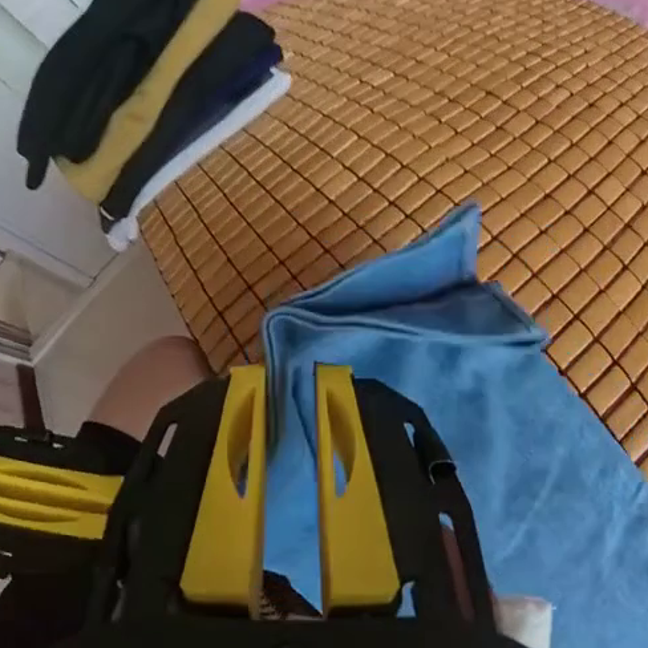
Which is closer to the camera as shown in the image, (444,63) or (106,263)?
(444,63)

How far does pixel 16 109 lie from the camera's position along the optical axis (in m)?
0.65

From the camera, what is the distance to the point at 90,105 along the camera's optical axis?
310 mm

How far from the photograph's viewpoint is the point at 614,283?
0.26 metres

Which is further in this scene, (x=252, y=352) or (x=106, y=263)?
(x=106, y=263)

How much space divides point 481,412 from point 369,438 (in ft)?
0.59

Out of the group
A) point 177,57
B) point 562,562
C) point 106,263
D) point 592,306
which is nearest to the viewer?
point 562,562

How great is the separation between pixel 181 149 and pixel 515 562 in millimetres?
548

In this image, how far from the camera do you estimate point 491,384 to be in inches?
9.45

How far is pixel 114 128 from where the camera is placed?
1.152 ft

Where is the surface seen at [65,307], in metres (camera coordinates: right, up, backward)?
(-1.059, 0.095, -1.313)

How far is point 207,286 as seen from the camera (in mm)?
376

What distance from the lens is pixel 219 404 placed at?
0.10m

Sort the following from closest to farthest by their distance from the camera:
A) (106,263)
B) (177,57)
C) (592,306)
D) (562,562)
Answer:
(562,562) → (592,306) → (177,57) → (106,263)

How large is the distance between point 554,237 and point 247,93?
1.260 feet

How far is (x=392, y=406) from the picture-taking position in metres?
0.10

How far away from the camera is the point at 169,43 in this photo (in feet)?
1.02

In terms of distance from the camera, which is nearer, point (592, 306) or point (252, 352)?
point (592, 306)

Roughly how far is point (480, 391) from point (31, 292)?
1.94m

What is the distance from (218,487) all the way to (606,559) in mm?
264

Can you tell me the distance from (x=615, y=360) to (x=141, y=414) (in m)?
0.40

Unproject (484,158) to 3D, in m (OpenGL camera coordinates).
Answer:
(0.158, 0.165, -0.336)

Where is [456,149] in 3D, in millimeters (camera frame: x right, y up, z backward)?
(134, 177, -346)
